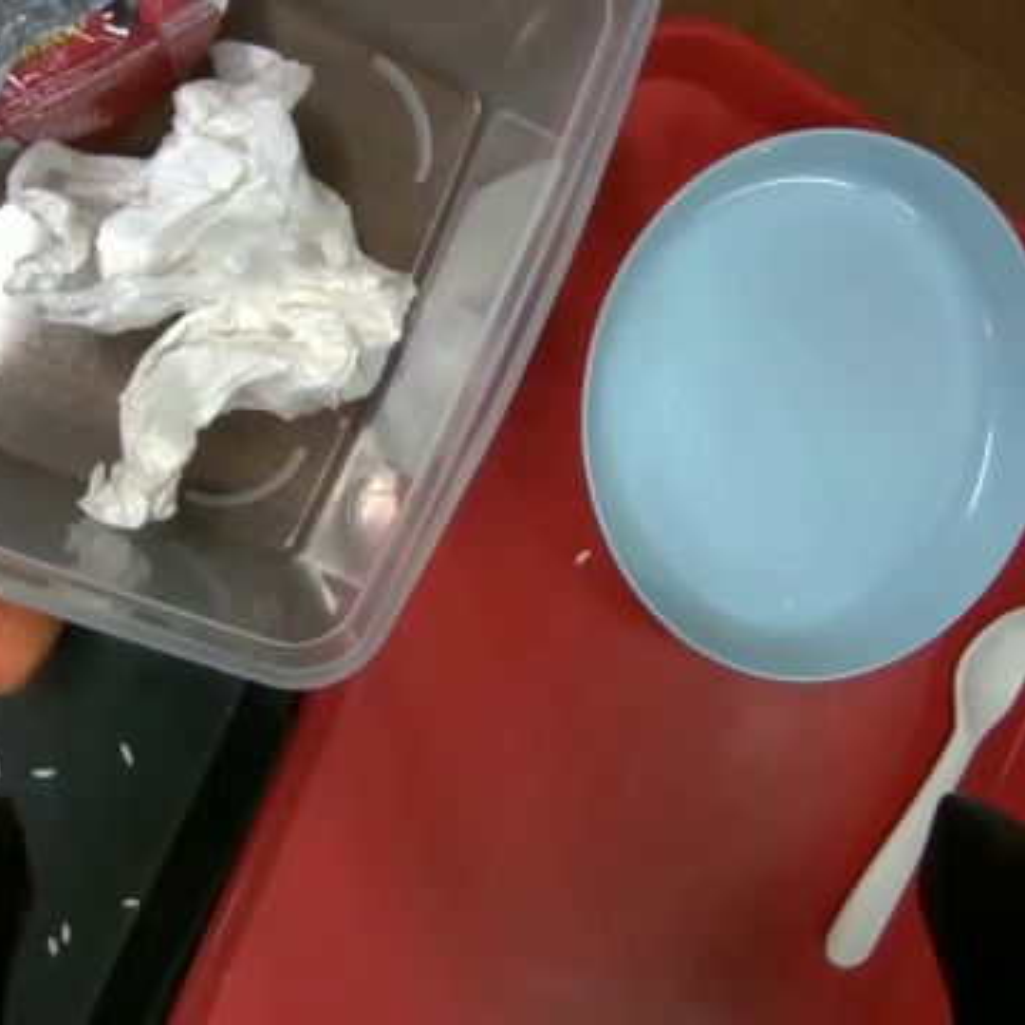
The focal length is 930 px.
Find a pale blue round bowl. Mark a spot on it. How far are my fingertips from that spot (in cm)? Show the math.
Where the fingertips would meet: at (473, 841), depth ~ 9.5 cm
Pale blue round bowl: at (818, 394), depth ~ 33.0 cm
Ahead = object depth - fingertip depth = 33.0 - 9.5 = 23.5 cm
Right of the fingertips ~ 12.1 cm
Down from the fingertips ~ -7.7 cm
Straight-line distance = sqrt(ahead**2 + right**2 + down**2) = sqrt(23.5**2 + 12.1**2 + (-7.7)**2) = 27.5 cm
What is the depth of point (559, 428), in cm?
30.7
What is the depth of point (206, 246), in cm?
23.5
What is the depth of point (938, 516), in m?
0.347
